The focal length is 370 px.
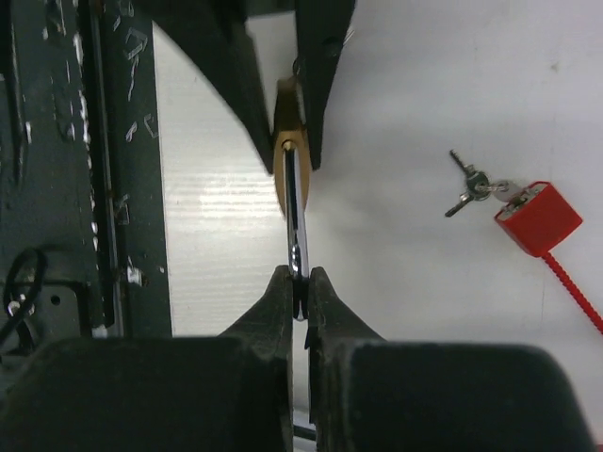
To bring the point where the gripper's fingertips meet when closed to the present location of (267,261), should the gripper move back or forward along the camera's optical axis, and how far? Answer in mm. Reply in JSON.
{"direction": "forward", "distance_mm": 84}

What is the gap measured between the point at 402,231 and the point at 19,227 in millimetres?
245

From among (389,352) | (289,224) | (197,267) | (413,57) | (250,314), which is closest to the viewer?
(389,352)

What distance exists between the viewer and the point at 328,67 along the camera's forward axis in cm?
14.7

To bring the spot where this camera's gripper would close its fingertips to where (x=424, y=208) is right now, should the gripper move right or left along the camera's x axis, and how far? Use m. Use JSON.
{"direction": "right", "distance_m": 0.074}

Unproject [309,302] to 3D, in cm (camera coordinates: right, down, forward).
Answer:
(0.1, 2.1, 10.5)

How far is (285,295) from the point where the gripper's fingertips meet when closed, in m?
0.040

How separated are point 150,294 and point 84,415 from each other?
247 millimetres

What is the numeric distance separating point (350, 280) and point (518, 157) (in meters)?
0.125

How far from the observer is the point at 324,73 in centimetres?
14.9

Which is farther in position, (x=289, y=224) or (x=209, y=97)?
(x=209, y=97)

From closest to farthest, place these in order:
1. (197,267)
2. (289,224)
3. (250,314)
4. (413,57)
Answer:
(250,314), (289,224), (413,57), (197,267)

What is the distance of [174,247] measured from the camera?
235mm

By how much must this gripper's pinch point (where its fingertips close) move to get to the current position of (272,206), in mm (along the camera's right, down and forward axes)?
(-19, -33, 80)

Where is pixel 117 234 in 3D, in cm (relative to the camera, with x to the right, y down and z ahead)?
(-13.0, 0.3, 25.3)

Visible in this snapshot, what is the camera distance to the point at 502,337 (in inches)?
9.20

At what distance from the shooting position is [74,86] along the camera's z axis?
8.82 inches

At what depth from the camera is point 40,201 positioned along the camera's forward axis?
233mm

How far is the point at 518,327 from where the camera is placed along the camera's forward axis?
0.233m

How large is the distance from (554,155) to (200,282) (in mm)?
232

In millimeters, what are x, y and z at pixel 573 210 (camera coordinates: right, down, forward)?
(151, -11, 205)

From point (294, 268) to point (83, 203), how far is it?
0.562ft

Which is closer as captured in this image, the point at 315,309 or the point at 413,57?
the point at 315,309

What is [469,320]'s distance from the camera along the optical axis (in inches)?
9.18

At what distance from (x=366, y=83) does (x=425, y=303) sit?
14.0 cm

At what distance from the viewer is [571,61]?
21.2cm

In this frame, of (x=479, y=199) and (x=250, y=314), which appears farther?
(x=479, y=199)
